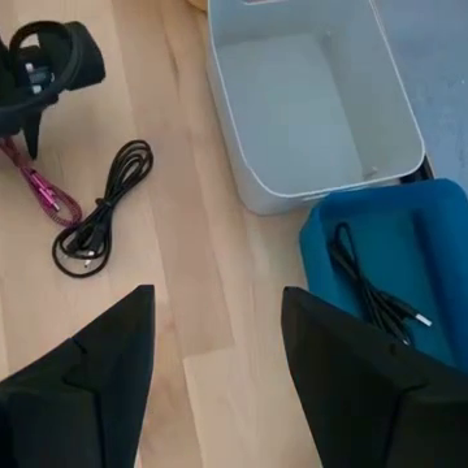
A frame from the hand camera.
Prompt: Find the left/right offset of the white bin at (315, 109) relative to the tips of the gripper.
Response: 11.9 centimeters right.

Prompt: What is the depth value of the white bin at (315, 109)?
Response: 41.2 centimeters.

